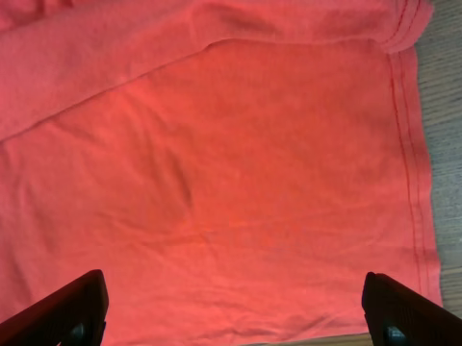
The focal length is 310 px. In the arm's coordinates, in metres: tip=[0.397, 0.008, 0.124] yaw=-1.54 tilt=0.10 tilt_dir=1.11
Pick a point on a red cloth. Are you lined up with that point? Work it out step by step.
Red cloth: pixel (202, 168)
Going straight down, the gripper lands at: (258, 150)
Offset right in the image ≈ -0.041 m
Offset up in the image ≈ -0.016 m
Image right, in the arm's axes = (cos(yaw), sin(yaw)) = (cos(-1.54), sin(-1.54)) = (0.031, -1.000)
Image up, in the arm's axes = (-sin(yaw), cos(yaw)) = (1.000, 0.031)
Move = offset right × image right + offset up × image up = -0.041 × (0.031, -1.000) + (-0.016) × (1.000, 0.031) = (-0.017, 0.041) m
New position = tip + move = (0.397, 0.008) + (-0.017, 0.041) = (0.380, 0.049) m
Length of the move = √((-0.017)² + 0.041²) = 0.044 m
Lined up (within 0.02 m)? 0.044 ≥ 0.02, so no
